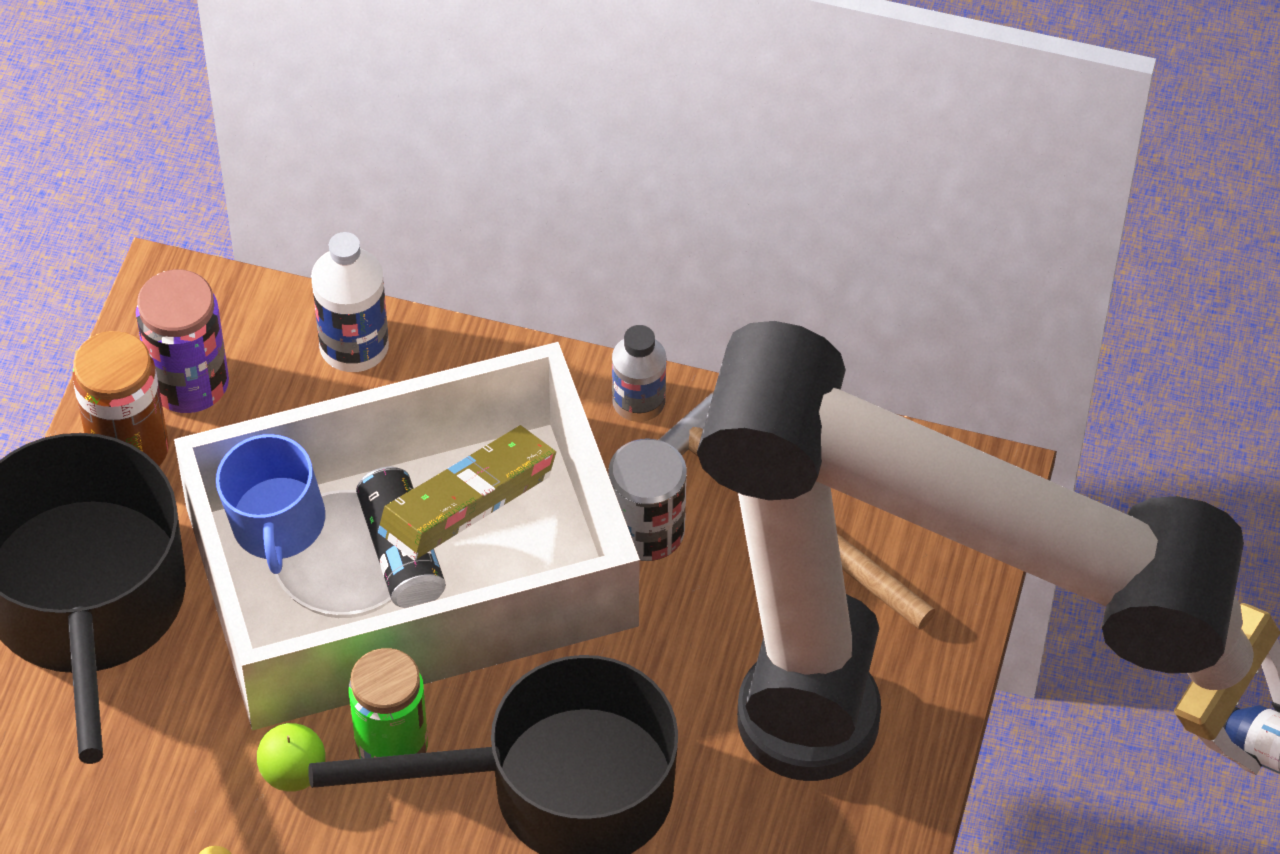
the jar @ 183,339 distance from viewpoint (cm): 354
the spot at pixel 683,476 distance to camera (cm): 347
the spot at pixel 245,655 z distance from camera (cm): 335
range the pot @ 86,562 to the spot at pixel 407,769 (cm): 44
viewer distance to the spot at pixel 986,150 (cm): 367
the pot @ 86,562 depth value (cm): 354
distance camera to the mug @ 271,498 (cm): 352
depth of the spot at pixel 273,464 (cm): 351
